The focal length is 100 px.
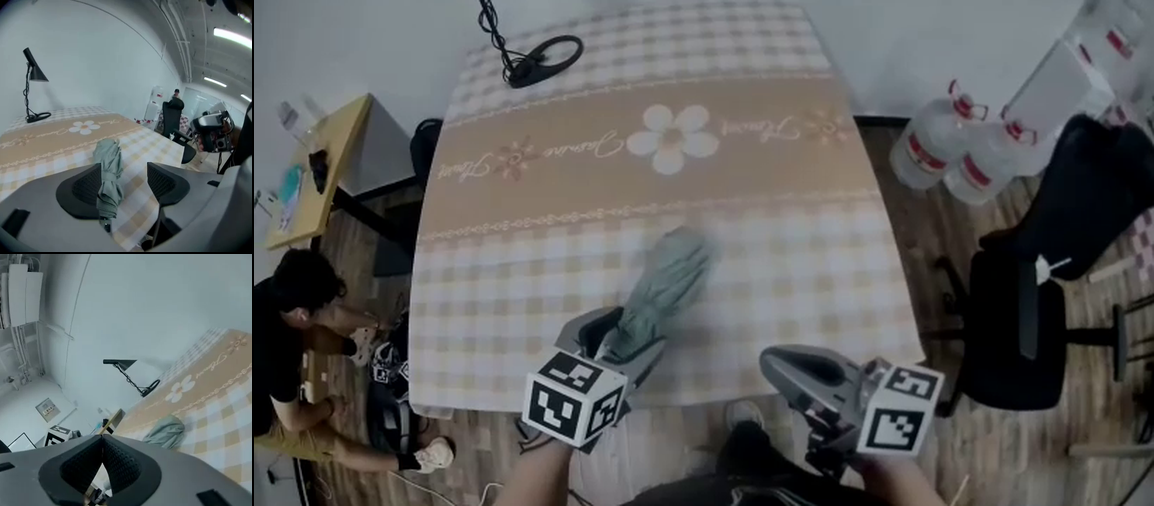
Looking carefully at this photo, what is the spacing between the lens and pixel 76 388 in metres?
2.104

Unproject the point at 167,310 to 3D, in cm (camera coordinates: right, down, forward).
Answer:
(37.4, -59.1, 77.6)

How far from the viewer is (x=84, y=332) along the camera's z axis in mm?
1258

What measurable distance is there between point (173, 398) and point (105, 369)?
1.123m

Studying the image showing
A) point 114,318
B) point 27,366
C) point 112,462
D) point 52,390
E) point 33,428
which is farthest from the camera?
point 52,390

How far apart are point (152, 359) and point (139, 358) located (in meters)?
0.139

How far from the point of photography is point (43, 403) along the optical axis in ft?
6.759

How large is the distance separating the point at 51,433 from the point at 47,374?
328.0cm

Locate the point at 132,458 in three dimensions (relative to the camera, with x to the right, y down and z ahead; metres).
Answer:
(0.007, 0.058, 0.063)

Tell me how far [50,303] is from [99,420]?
275.3cm

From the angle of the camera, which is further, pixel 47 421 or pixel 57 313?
pixel 47 421

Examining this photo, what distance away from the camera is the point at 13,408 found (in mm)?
1474

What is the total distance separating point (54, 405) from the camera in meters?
2.217

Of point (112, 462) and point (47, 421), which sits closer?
point (112, 462)

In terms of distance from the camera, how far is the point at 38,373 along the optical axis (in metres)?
2.346

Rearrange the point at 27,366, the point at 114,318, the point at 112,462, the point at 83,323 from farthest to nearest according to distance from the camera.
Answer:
the point at 27,366 > the point at 83,323 > the point at 114,318 > the point at 112,462

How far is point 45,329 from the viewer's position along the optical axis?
5.288ft

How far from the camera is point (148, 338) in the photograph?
0.974 meters

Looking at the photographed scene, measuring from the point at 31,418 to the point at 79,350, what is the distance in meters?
2.149

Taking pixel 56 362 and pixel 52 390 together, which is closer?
pixel 56 362

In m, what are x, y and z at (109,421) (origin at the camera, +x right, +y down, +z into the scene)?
(-0.253, 0.672, 1.540)

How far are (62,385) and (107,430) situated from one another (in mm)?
1834

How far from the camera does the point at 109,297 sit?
2.930ft
